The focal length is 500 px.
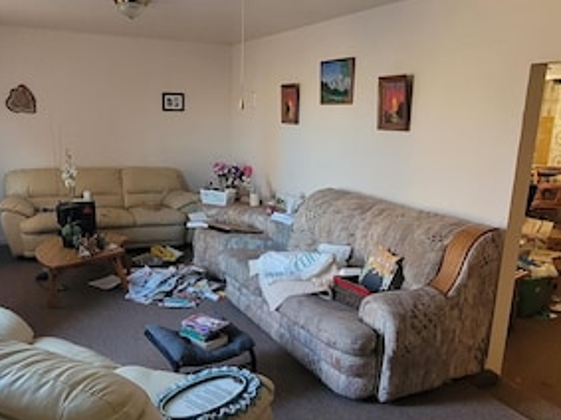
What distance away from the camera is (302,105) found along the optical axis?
15.5 ft

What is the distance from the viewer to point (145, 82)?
5759 millimetres

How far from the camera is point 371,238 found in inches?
132

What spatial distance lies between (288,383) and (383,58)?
2.37 m

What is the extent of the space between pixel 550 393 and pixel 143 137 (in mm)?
4717

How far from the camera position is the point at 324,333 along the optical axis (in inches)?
106

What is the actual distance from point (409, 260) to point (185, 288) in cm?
194

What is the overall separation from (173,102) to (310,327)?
3977 mm

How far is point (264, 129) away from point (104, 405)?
4.55 m

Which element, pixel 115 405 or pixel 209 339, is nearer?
pixel 115 405

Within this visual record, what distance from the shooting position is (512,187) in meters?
2.84

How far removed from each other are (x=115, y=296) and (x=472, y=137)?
284cm

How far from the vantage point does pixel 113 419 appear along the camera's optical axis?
3.55 ft

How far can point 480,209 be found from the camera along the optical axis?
9.96 feet

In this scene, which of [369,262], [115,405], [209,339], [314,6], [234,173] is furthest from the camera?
[234,173]

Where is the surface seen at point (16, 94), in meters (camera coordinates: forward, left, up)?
(5.12, 2.81, 1.22)

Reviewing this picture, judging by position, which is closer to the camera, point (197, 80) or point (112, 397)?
point (112, 397)

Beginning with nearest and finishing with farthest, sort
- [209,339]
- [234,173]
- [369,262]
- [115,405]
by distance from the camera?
[115,405]
[209,339]
[369,262]
[234,173]

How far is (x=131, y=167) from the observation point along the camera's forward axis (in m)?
5.75

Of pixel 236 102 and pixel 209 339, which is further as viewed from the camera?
pixel 236 102

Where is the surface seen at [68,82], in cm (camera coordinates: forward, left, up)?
(536, 235, 140)

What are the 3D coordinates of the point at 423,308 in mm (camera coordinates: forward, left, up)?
(2687, -741, -523)

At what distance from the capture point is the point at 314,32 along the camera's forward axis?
448 centimetres
